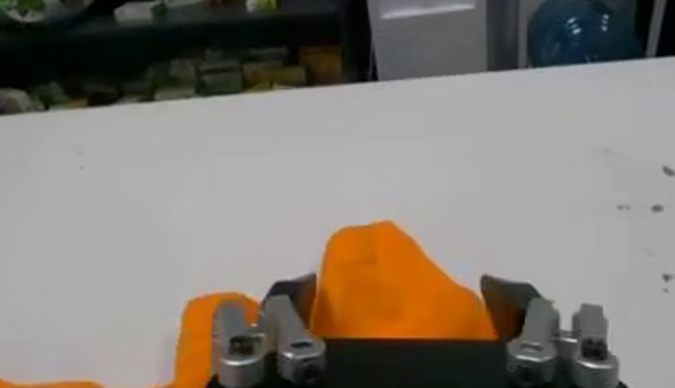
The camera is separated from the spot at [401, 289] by 9.3 inches.
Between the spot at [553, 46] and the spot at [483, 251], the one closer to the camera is the spot at [483, 251].
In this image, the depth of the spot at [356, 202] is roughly 11.8 inches.
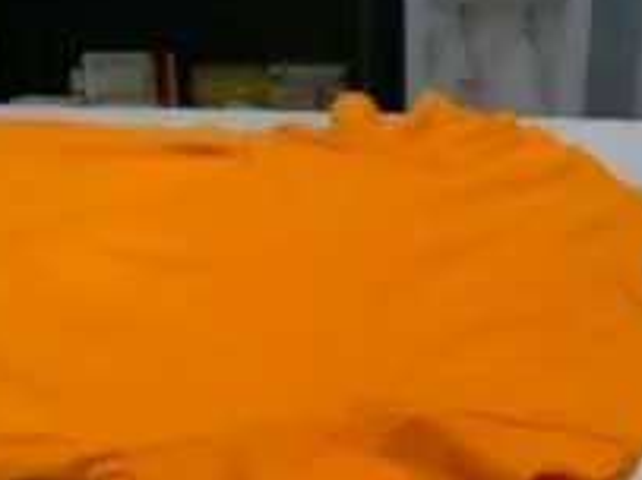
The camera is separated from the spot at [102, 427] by 15.3 inches.
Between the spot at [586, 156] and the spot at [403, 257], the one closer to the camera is the spot at [403, 257].
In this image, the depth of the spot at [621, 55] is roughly 79.8 inches.
